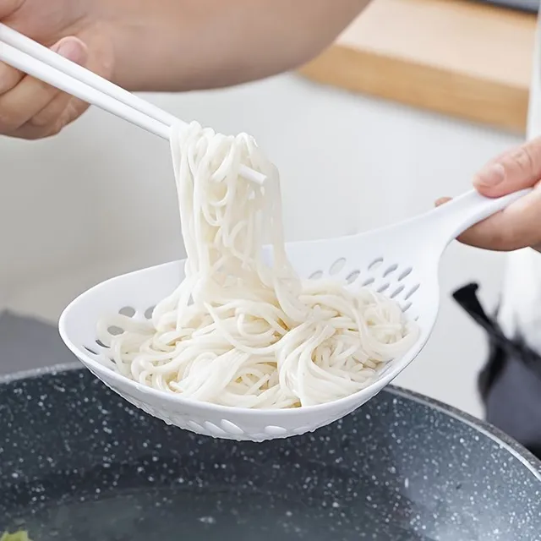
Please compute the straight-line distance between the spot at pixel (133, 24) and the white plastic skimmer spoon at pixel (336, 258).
~21.6 cm
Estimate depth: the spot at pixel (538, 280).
~90.3 cm
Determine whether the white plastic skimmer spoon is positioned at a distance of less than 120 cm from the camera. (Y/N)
Y
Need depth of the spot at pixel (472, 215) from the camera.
~75.7 cm
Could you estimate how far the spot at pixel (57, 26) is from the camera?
~84.3 cm
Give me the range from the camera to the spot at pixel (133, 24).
~89.2 cm
